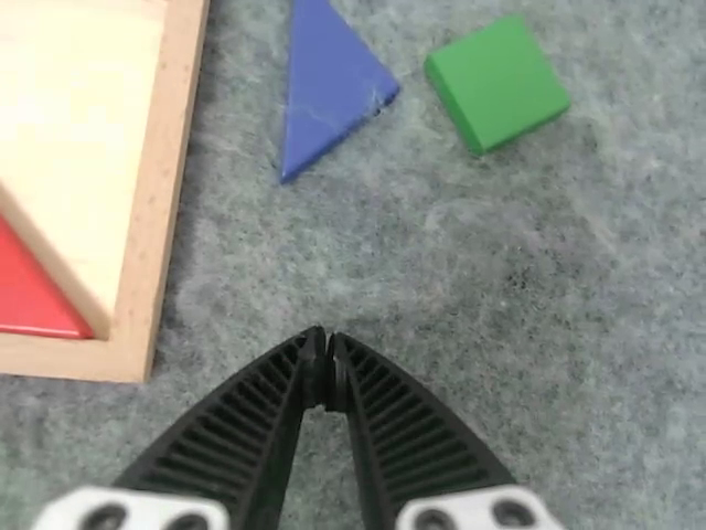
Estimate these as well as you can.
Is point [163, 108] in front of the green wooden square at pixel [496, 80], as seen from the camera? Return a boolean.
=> True
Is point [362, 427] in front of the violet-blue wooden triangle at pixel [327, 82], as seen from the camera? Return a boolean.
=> True
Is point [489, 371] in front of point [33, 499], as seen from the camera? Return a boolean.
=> False
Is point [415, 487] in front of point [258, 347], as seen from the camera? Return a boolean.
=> True
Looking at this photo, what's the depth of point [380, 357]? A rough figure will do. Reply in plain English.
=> The camera sees point [380, 357] at a depth of 12 centimeters.
